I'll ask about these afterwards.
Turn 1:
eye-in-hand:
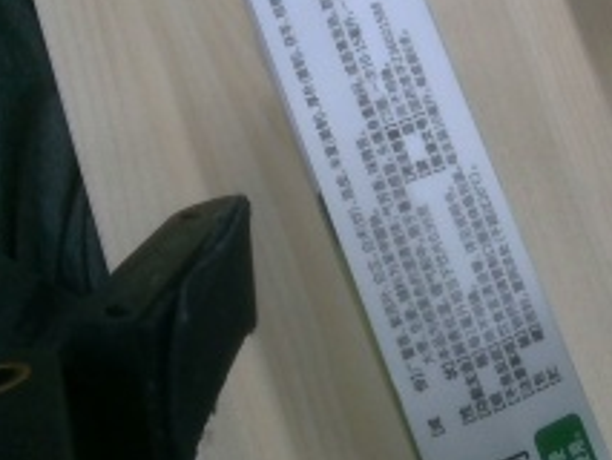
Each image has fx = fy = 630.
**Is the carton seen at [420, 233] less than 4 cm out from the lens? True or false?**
false

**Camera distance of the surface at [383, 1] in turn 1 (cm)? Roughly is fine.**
9

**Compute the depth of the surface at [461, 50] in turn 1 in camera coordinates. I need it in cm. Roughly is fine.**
19

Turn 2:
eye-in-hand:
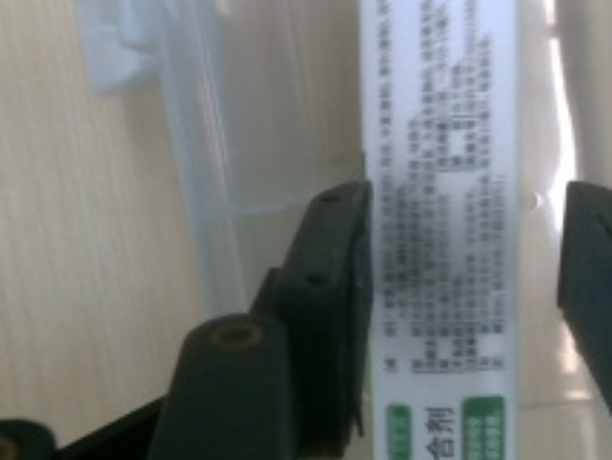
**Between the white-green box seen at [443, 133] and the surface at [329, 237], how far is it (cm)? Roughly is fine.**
3

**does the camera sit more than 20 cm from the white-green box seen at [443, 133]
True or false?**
false

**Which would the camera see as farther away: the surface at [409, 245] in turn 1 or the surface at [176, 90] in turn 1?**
surface at [176, 90] in turn 1

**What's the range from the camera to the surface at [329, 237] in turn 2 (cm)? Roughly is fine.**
8

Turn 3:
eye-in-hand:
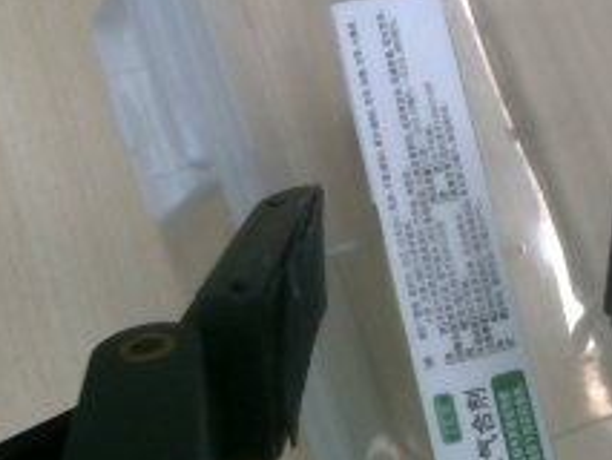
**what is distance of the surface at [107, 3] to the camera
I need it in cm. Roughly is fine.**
20

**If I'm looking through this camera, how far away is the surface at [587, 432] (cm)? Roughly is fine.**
23

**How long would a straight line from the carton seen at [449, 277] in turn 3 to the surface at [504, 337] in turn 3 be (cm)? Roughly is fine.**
2

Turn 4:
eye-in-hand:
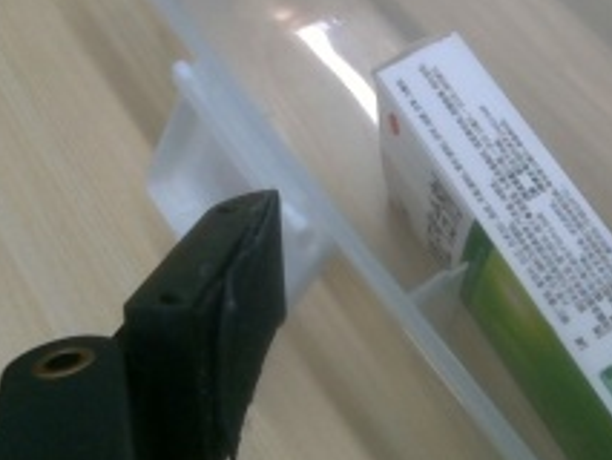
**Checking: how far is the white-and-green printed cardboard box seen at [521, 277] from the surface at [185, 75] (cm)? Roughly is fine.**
11

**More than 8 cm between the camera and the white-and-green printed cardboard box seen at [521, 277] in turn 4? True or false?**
true

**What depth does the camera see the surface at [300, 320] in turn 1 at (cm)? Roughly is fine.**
19

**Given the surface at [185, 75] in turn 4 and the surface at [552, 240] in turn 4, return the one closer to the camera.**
surface at [552, 240] in turn 4

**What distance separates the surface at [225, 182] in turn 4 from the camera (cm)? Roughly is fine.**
19

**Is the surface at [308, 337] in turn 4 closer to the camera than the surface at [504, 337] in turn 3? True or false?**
false

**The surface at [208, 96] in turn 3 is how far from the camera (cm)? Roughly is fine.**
15

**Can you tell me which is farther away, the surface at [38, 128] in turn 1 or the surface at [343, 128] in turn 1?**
surface at [38, 128] in turn 1

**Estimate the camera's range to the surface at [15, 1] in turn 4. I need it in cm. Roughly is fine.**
32

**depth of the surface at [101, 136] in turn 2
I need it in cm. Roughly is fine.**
22

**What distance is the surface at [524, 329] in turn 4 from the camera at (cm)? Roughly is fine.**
16

